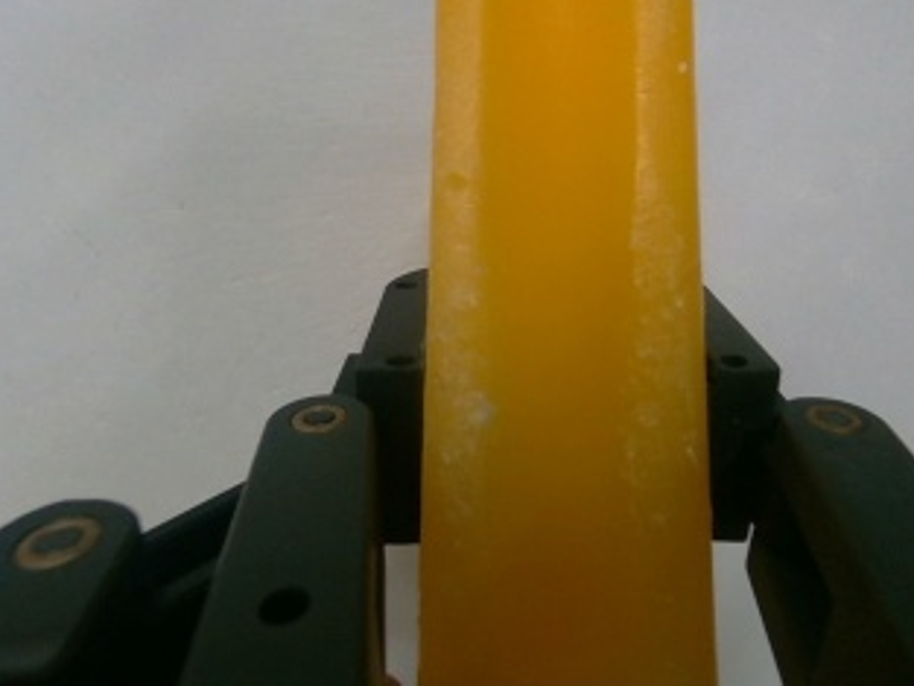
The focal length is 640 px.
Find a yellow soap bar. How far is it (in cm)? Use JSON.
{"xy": [565, 503], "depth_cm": 7.0}
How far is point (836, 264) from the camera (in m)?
0.142
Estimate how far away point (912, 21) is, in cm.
15.2
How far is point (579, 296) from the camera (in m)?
0.074
